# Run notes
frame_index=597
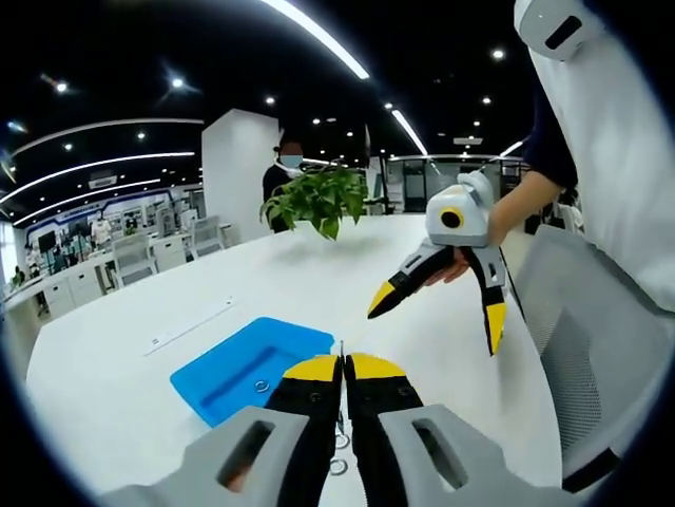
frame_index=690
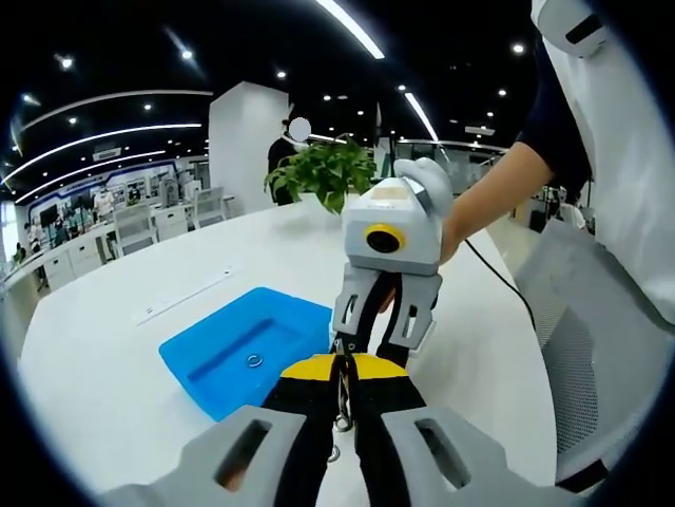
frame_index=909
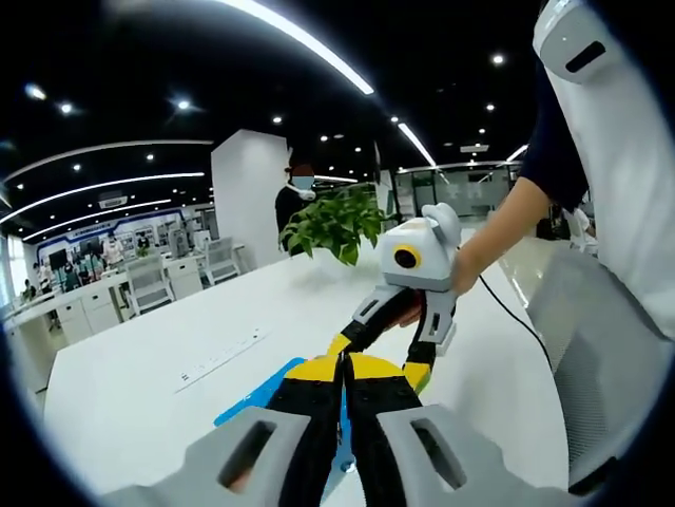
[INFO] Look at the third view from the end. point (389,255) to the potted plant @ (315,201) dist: 0.31 m
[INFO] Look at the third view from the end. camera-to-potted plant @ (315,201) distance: 0.74 m
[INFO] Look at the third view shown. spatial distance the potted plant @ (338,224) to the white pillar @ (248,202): 2.75 m
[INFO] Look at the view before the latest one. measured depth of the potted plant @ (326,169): 0.69 m
